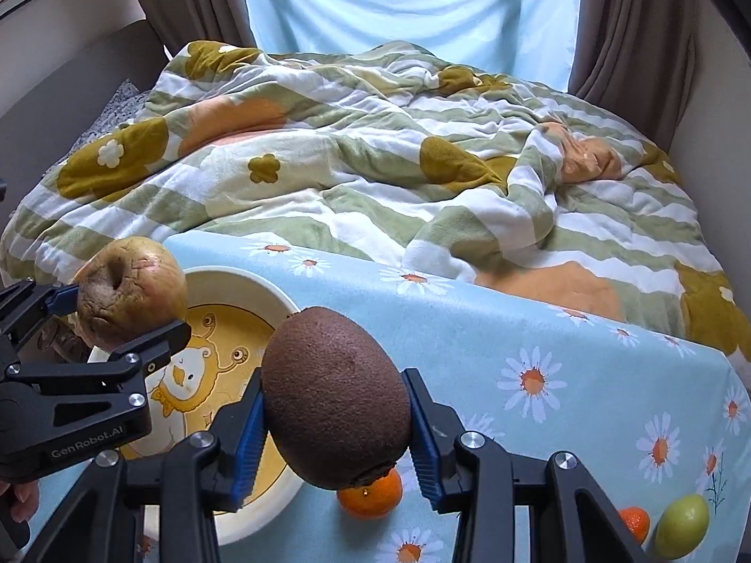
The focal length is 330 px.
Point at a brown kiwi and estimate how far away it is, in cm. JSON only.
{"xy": [336, 400], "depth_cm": 9.1}
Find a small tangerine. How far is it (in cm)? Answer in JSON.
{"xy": [370, 499], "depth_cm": 14.9}
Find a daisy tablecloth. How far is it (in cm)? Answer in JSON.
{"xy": [546, 336], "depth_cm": 20.8}
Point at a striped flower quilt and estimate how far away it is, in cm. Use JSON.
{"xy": [360, 171], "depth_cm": 58.4}
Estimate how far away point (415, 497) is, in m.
0.170
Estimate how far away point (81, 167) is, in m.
0.599
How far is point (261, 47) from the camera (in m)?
1.111
